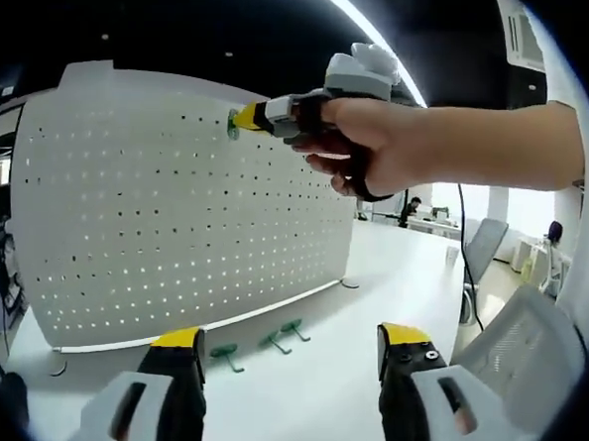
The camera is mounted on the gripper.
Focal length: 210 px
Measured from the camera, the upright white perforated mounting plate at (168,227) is 24.4 cm away.
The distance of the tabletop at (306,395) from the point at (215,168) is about 33.2 cm.
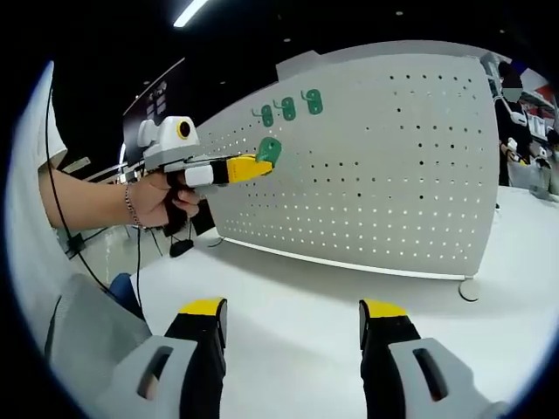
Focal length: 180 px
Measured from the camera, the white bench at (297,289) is 32.6 cm away.
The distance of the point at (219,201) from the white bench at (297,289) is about 34.7 cm.
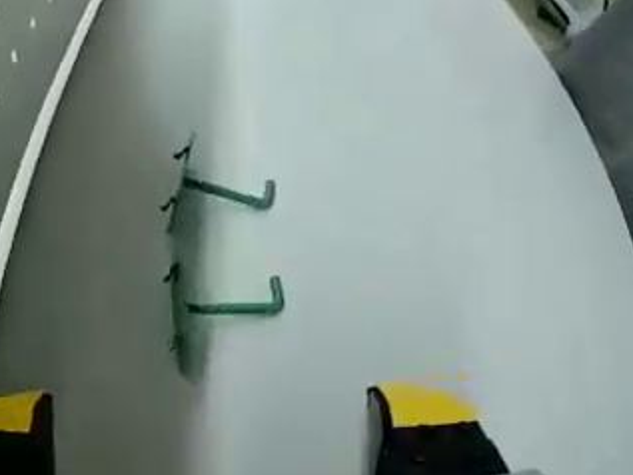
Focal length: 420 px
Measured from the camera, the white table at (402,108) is 22.8 cm away.
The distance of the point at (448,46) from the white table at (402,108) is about 8.7 cm.
